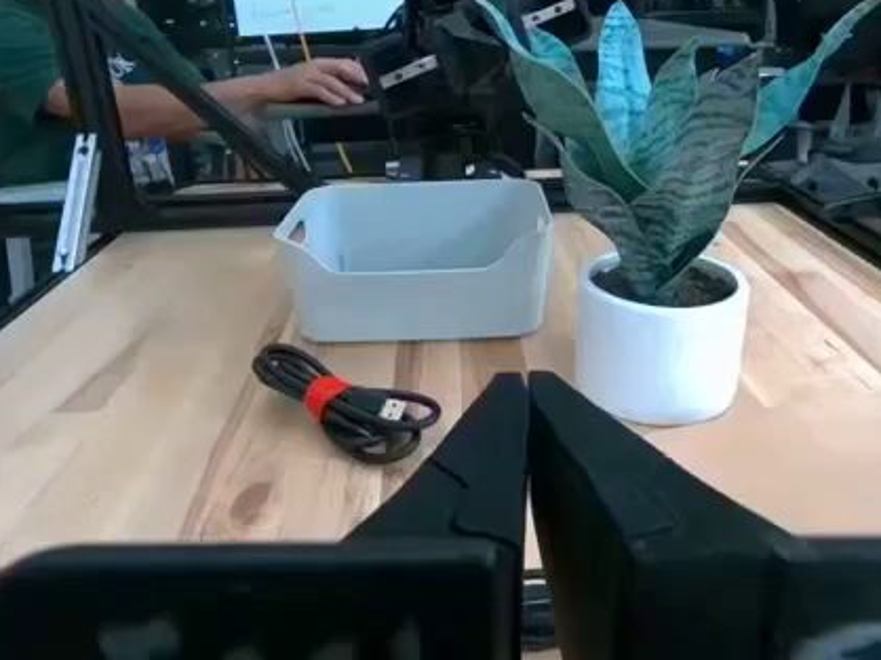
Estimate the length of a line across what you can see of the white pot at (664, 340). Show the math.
Real span ≈ 9.2 cm
Edges: (578, 336), (742, 344)
Apparent span = √((742 - 578)² + (344 - 336)²) = 164 px
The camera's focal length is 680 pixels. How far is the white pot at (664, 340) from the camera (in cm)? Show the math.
Distance = focal length · real span / apparent span = 680 · 9.2 / 164 = 38.1 cm
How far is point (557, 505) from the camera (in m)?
0.080
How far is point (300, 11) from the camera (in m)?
3.103
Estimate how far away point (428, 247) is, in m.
0.608
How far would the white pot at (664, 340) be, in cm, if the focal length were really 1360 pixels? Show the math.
Distance = focal length · real span / apparent span = 1360 · 9.2 / 164 = 76.3 cm
